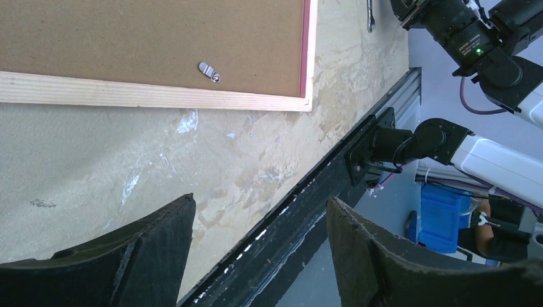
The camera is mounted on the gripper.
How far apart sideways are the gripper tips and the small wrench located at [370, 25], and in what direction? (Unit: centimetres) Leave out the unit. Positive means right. +16.5
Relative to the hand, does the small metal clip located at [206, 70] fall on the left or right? left
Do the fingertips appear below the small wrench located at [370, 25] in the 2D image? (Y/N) Y
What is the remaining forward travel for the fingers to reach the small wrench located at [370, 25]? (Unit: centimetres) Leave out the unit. 37.6
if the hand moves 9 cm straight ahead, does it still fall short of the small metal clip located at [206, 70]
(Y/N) Y
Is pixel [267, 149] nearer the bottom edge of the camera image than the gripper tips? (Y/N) N
